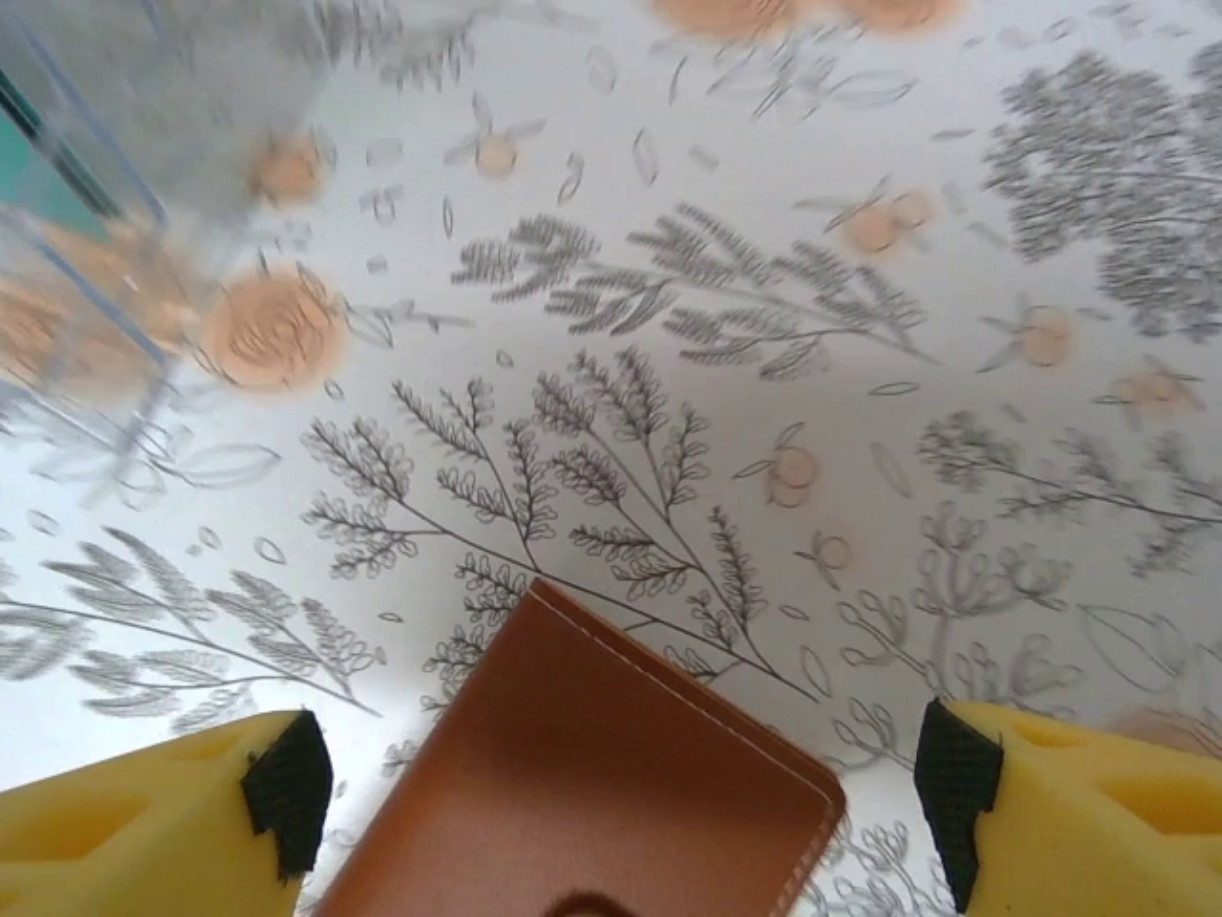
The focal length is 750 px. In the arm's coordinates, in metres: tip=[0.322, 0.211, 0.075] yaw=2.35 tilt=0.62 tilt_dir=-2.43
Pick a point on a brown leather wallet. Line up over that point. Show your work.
Brown leather wallet: at (587, 784)
Spot straight below the gripper: (611, 691)
Error right in the image ≈ -0.006 m
Error up in the image ≈ -0.017 m
Image right, in the arm's axes = (cos(yaw), sin(yaw)) = (cos(2.35), sin(2.35)) = (-0.703, 0.711)
Image up, in the arm's axes = (-sin(yaw), cos(yaw)) = (-0.711, -0.703)
Move = error right · image right + error up · image up = -0.006 · (-0.703, 0.711) + (-0.017) · (-0.711, -0.703) = (0.016, 0.008) m
Goal = tip + move = (0.322, 0.211) + (0.016, 0.008) = (0.338, 0.219) m
Length of the move = √(0.016² + 0.008²) = 0.018 m
Already lined up (within 0.02 m)? 0.018 < 0.02, so yes
